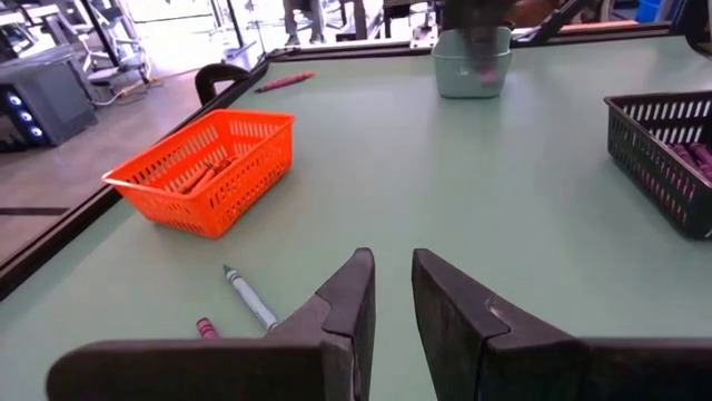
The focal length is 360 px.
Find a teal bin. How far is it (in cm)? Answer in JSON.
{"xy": [463, 84], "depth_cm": 52.6}
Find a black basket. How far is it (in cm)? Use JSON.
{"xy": [656, 120], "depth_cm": 34.2}
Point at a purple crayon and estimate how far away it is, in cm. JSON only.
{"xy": [206, 329], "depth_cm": 25.5}
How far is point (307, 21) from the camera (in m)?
3.154
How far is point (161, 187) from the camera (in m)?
0.380
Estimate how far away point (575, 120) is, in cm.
44.6
